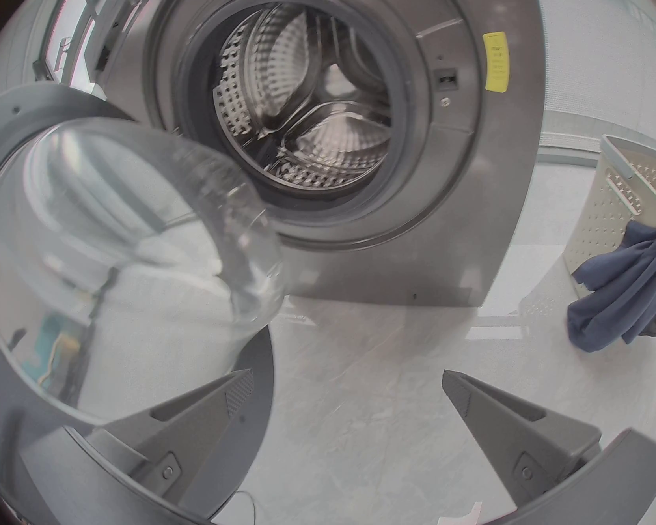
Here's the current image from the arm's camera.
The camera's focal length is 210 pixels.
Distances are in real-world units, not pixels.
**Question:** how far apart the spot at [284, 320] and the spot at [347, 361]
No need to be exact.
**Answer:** 25 cm

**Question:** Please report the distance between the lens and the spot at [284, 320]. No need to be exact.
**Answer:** 64 cm

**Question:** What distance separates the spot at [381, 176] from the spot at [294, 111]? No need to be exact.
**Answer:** 39 cm

